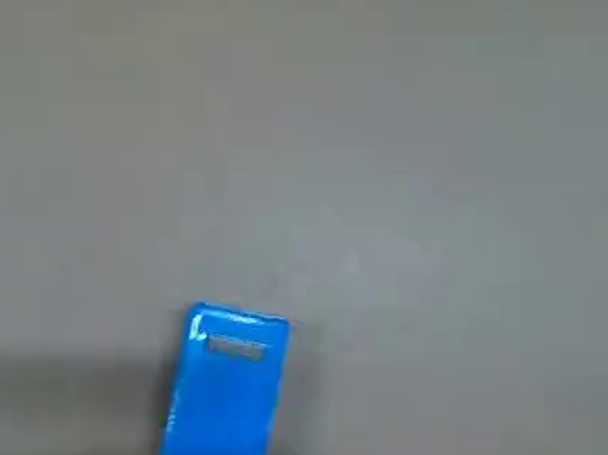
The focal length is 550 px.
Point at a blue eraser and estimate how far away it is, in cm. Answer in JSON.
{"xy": [232, 348], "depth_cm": 27.0}
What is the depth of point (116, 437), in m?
0.303
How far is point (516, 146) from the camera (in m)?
0.308
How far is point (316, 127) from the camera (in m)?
0.306
